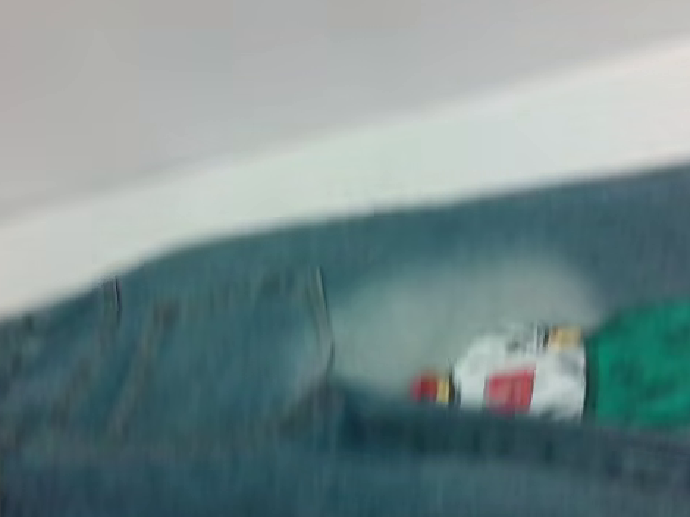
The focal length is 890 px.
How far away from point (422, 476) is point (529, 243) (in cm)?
10.2

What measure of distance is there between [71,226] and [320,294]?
23.3 centimetres

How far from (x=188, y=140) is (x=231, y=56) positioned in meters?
0.07

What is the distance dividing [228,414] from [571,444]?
13.3cm

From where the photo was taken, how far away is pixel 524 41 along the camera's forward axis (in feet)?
1.46

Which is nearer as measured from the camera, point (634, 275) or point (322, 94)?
point (634, 275)

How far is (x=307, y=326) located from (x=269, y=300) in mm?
29

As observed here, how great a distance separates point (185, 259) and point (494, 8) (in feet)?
0.63

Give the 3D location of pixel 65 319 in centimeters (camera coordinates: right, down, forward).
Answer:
(-13.8, 3.0, 43.8)

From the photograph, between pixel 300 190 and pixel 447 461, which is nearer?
pixel 447 461

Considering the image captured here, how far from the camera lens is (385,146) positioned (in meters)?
0.43

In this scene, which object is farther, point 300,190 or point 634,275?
point 300,190

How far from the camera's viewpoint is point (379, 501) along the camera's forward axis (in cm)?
27.3

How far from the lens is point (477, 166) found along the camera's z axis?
395 millimetres

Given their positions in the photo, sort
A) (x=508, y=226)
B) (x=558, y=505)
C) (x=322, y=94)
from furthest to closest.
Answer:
(x=322, y=94) → (x=508, y=226) → (x=558, y=505)

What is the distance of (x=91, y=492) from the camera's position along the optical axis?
0.33m

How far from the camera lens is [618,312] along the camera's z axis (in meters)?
0.29

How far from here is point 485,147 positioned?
0.41 metres

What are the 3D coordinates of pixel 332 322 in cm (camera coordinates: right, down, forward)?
(-0.5, 2.5, 35.0)

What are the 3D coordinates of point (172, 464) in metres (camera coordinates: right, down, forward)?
(-0.063, 0.076, 0.323)

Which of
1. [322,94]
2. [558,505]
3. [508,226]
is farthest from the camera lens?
[322,94]

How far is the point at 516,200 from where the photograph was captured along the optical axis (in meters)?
0.35

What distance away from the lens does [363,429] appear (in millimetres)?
295
